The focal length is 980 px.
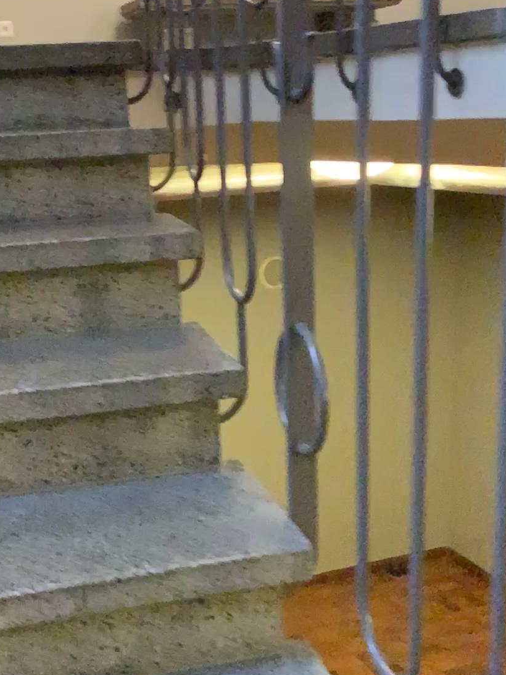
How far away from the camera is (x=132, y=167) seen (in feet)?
6.61

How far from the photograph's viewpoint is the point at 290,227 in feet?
4.13

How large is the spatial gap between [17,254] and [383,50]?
869 millimetres

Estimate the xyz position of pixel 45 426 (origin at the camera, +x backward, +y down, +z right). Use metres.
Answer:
(-1.46, 0.13, -0.31)

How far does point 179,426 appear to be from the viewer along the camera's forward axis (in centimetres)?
151

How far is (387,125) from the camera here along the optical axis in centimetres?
209

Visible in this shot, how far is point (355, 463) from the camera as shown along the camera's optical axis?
121cm

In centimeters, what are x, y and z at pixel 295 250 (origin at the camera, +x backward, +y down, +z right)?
(-126, -11, 5)

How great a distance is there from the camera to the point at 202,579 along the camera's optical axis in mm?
1220

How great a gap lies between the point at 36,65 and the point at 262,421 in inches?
43.2

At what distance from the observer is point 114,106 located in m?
2.14

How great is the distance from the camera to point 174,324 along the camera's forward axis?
173 centimetres

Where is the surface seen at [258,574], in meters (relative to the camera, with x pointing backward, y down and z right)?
(-1.24, 0.30, 0.01)

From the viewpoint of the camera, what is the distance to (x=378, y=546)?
1488 mm
